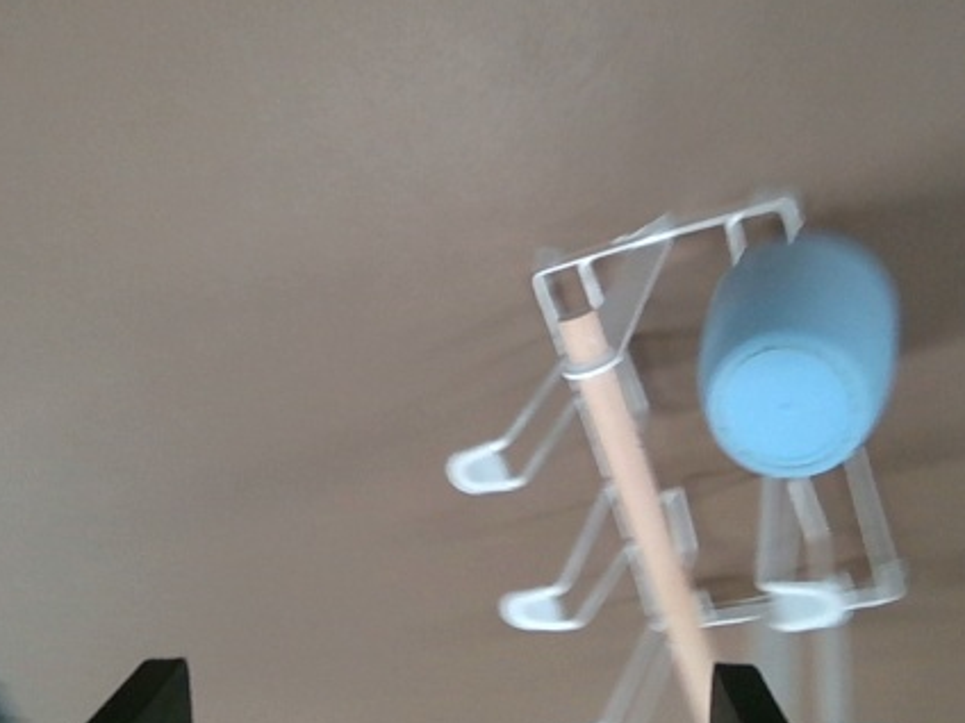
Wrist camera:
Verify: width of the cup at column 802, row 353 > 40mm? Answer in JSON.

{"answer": true}

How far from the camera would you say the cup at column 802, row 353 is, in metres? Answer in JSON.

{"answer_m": 0.281}

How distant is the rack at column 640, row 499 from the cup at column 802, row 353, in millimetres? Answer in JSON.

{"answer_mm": 72}

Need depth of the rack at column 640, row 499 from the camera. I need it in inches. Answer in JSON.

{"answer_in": 11.9}

